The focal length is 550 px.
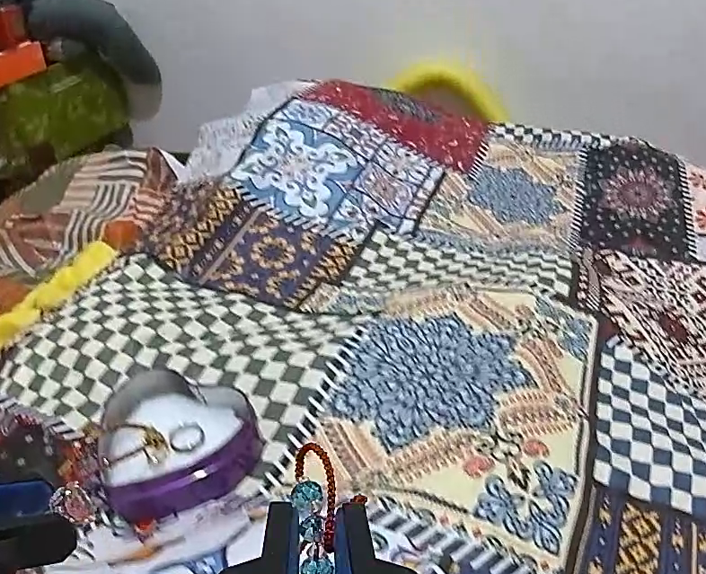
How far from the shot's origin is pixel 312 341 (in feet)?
1.327

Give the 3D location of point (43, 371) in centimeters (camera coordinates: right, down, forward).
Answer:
(-24.3, 5.9, 38.6)

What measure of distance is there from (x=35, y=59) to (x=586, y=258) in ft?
4.799

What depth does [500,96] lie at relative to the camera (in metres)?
1.336

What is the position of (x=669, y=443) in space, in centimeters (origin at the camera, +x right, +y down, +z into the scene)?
(20.9, 9.2, 31.0)

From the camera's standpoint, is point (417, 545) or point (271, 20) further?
point (271, 20)

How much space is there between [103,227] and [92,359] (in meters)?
0.635

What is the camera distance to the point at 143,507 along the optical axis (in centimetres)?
27.9

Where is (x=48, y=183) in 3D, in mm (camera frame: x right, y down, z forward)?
(-668, -256, 1098)

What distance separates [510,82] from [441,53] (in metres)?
0.186

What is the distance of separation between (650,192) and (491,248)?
262 mm

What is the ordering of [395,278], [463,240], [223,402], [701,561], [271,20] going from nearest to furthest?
[701,561], [223,402], [395,278], [463,240], [271,20]

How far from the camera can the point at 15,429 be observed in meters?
0.345

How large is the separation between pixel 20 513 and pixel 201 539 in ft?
0.375

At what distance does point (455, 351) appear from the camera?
0.385m

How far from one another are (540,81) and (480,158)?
2.311ft

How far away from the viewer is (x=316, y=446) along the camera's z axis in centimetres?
31.8

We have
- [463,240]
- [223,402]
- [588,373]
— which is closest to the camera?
[223,402]

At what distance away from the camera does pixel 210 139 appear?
680 millimetres

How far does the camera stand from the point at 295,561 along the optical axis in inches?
3.67

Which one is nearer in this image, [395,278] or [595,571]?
[595,571]

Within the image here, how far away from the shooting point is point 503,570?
0.760 feet
